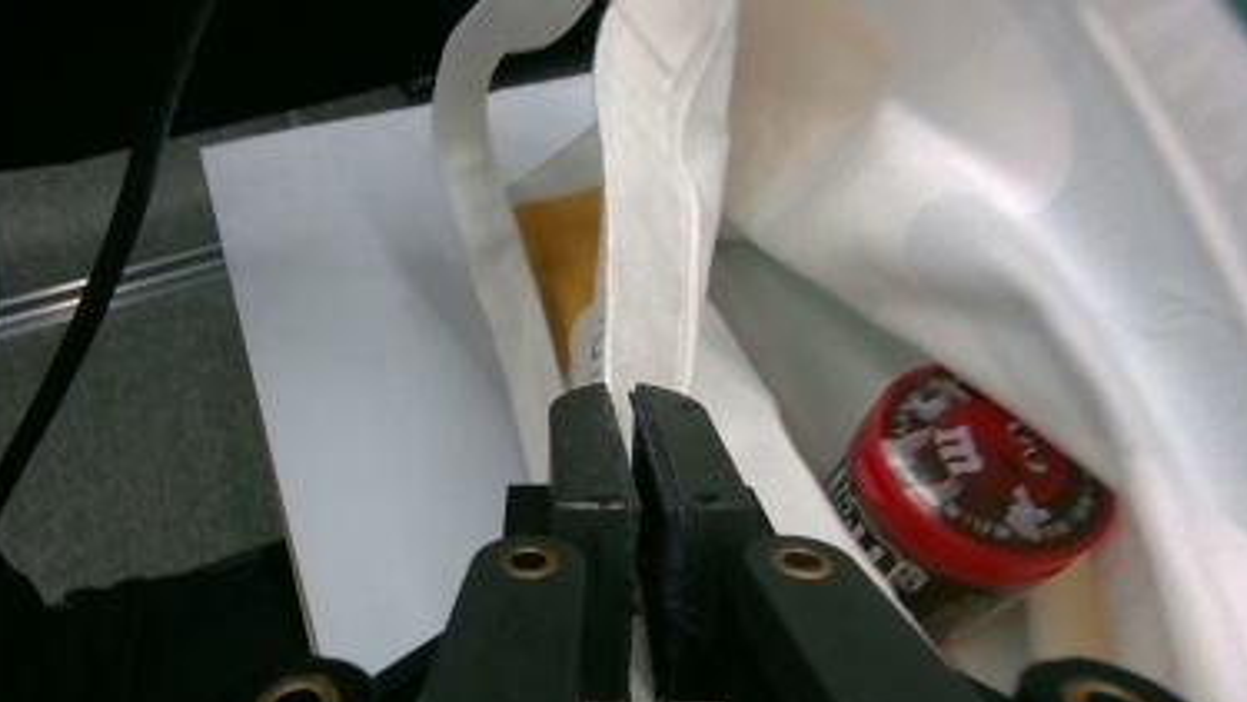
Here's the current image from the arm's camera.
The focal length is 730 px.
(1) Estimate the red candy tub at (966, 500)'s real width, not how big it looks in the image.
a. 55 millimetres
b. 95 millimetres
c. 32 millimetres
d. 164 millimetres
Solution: a
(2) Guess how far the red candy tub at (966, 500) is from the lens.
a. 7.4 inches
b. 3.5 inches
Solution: a
